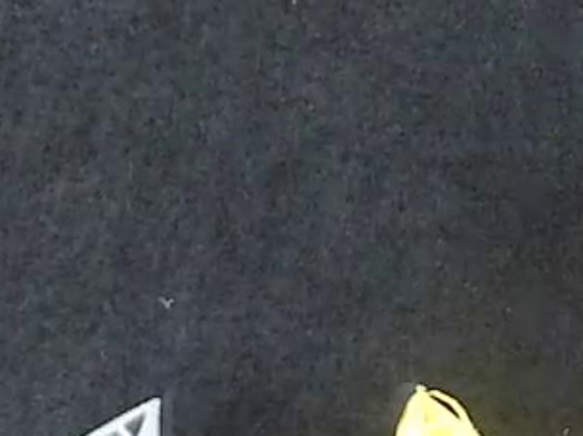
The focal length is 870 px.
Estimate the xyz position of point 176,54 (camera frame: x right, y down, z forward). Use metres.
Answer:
(-0.022, -0.031, 0.170)

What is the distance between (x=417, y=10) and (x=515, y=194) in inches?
1.65

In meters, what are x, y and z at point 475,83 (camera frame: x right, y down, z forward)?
(0.036, -0.026, 0.179)

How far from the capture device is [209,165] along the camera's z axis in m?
0.164

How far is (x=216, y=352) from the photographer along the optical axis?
6.04 inches

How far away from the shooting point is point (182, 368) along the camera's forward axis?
15.1cm

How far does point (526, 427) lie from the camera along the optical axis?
16.0 cm

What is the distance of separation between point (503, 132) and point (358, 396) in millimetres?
60

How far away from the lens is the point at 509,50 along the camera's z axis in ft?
0.600

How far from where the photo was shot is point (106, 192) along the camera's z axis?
159 mm

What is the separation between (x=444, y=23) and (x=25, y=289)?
3.85 inches

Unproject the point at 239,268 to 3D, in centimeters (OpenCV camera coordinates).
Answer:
(-0.9, 0.9, 15.9)

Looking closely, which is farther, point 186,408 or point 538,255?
point 538,255

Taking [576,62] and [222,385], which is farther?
[576,62]

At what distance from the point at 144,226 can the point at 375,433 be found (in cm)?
5.6

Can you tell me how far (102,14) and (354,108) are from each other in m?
0.052

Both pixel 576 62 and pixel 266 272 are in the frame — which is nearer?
pixel 266 272

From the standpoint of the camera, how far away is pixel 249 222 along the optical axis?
0.162 m

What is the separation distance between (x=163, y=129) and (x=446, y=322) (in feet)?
0.210

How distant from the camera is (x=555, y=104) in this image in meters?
0.181

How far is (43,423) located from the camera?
144 millimetres
